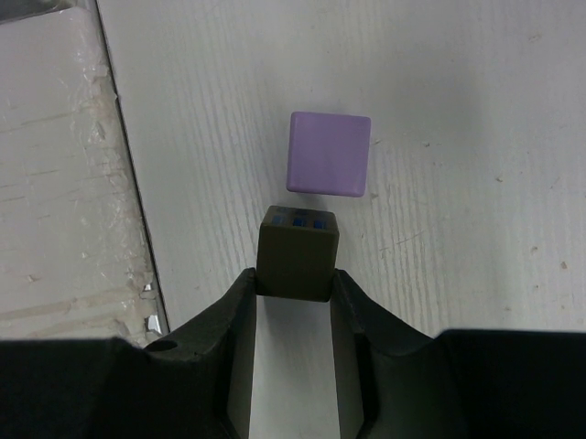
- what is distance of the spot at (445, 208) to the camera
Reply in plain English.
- From the viewpoint of this photo, the spot at (445, 208) is 16.0 cm away.
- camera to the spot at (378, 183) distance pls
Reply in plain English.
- The spot at (378, 183) has a depth from the camera of 16.0 cm.
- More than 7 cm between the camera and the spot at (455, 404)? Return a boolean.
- false
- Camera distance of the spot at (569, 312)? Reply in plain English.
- Along the camera's viewing axis, the spot at (569, 312) is 16.3 cm out.
